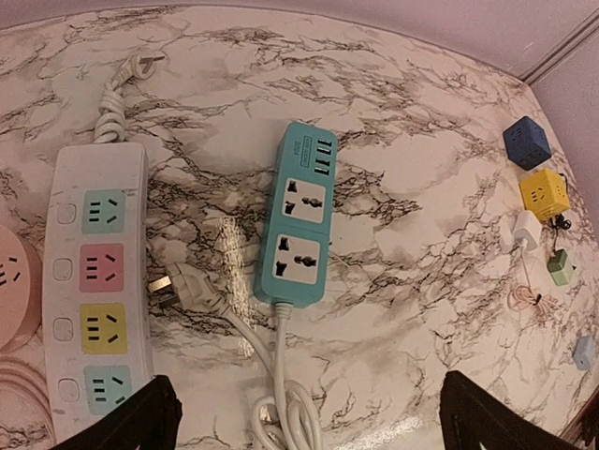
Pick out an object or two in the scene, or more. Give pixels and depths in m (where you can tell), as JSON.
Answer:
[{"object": "plug", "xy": [182, 286], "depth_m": 0.228}, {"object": "pink round socket", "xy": [14, 292]}, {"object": "white power strip", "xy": [98, 282], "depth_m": 0.183}, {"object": "teal power strip", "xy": [295, 220], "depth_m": 0.245}]

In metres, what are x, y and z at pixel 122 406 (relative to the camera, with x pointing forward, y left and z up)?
(0.069, 0.051, -0.049)

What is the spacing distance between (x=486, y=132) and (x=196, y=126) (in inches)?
17.12

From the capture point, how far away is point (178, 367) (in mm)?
210

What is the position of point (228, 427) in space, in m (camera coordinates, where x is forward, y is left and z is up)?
(0.205, 0.059, -0.150)

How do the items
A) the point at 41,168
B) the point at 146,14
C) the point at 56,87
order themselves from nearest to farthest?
1. the point at 41,168
2. the point at 56,87
3. the point at 146,14

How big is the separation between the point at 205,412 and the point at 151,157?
217 millimetres

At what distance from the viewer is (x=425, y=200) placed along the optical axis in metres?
0.340

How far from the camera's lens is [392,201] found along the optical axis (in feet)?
1.060

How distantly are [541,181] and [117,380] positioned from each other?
0.556 meters

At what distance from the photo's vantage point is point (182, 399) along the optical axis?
20.2 centimetres

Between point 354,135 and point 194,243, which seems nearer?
point 194,243

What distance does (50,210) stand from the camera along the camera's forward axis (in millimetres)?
183

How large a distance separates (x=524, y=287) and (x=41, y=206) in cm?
55.8

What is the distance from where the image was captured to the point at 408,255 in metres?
0.308

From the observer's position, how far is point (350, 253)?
0.941 feet

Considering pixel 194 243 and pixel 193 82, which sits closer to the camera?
pixel 194 243

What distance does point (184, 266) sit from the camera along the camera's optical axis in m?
0.232
